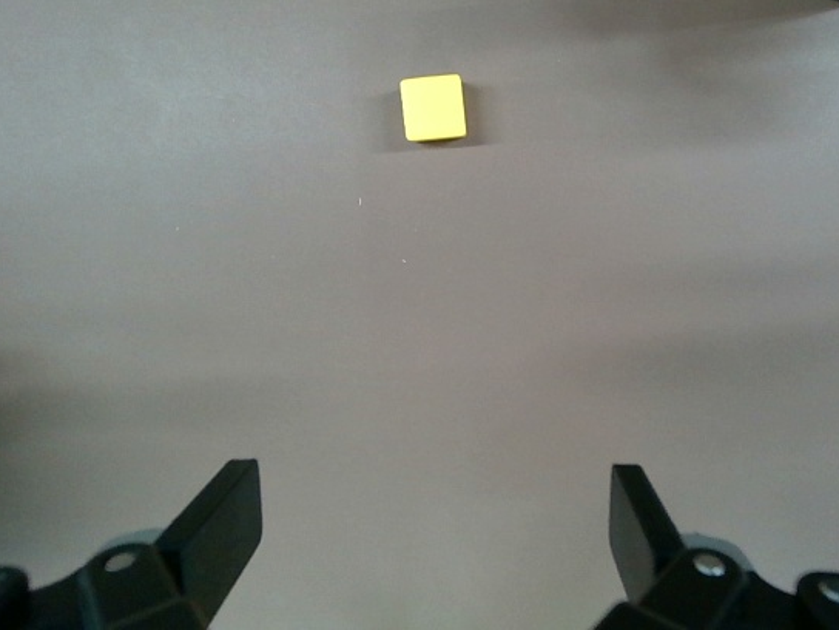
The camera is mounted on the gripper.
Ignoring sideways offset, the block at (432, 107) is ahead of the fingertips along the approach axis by 0.345 m.
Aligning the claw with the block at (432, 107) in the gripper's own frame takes 0.025 m to the left and 0.147 m up.
